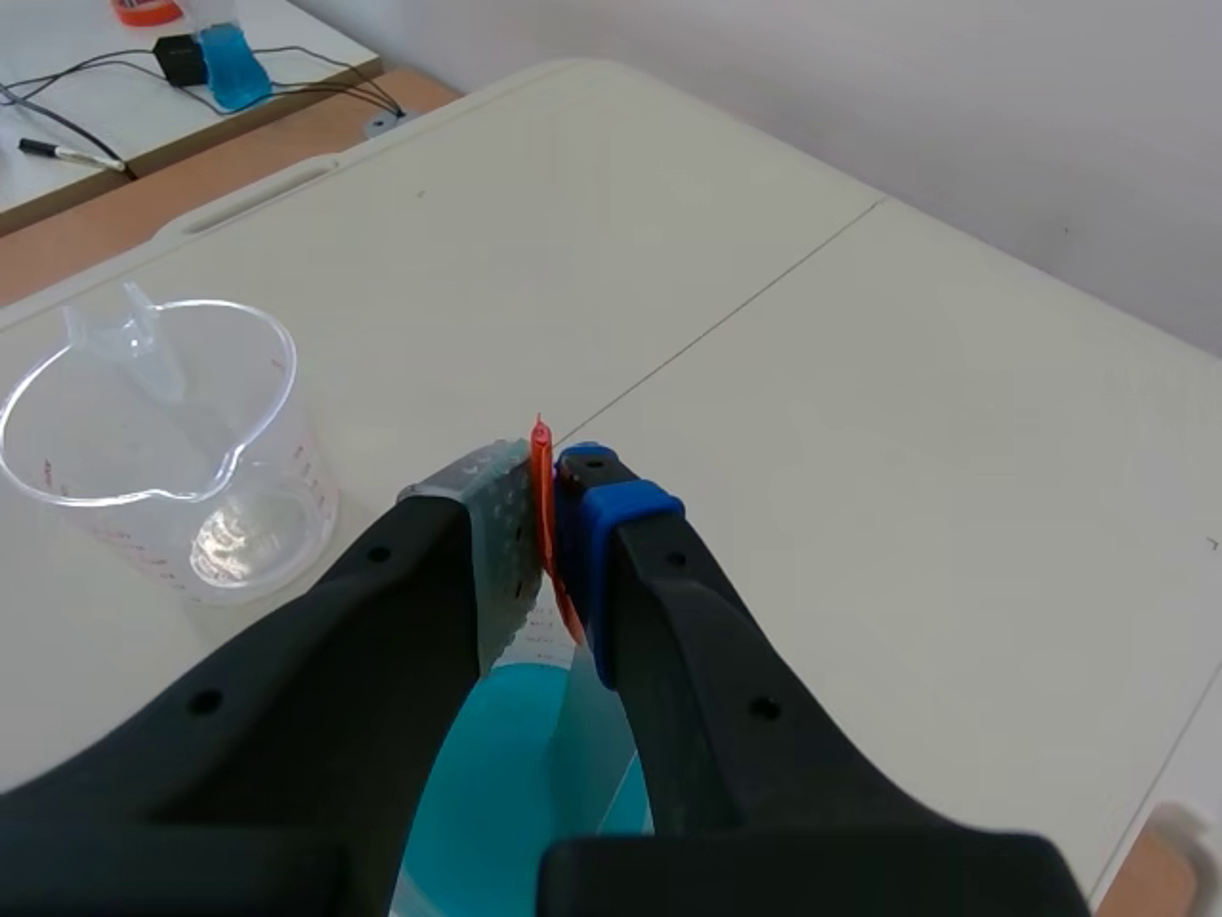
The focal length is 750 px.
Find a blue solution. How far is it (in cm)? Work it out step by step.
Pixel: (239, 81)
Edge pixels: (208, 76), (252, 54)
Size in the image = √((252 - 208)² + (76 - 54)²) = 49 px
Physical size ≈ 5.9 cm
Depth = focal length · physical size / size in the image = 750 · 5.9 / 49 = 90.3 cm
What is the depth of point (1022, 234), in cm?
54.6
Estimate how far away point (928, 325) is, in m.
0.393
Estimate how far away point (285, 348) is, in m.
0.257
